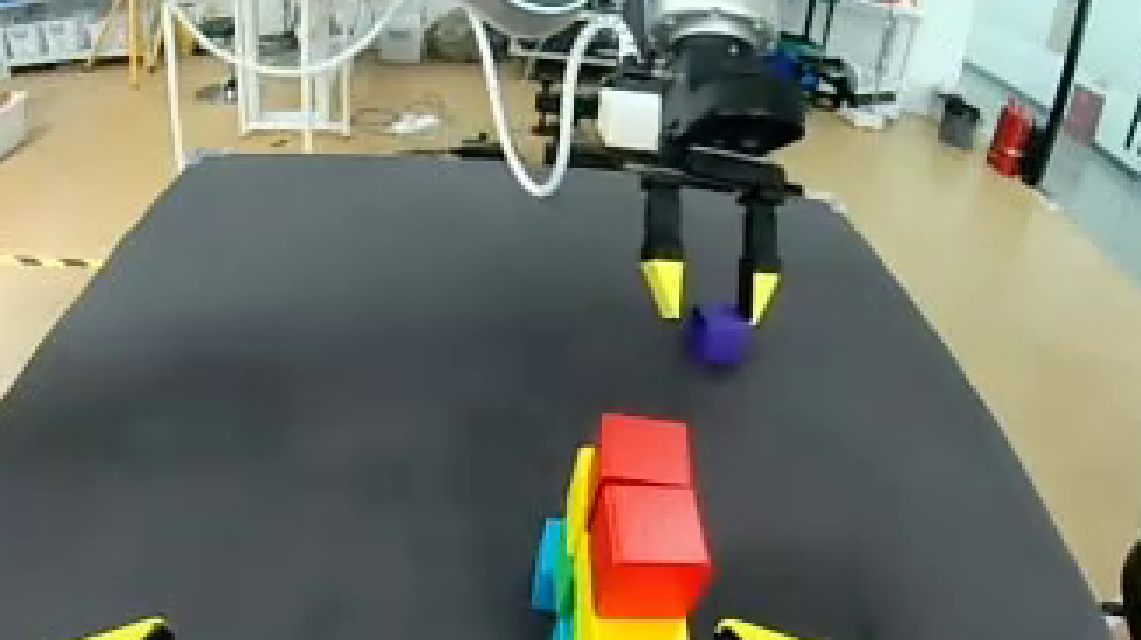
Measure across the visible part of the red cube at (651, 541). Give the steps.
Physical size ≈ 3.9 cm
Edge pixels: (651, 487), (651, 617)
Size in pixels = 617 - 487 = 130 px
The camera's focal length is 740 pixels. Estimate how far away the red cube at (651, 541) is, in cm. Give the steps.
Depth = focal length * physical size / size in pixels = 740 * 3.9 / 130 = 22.2 cm
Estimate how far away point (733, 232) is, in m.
0.639
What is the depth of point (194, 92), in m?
3.340
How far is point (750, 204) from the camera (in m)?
0.473
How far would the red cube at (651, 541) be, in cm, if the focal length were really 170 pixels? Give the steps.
Depth = focal length * physical size / size in pixels = 170 * 3.9 / 130 = 5.1 cm
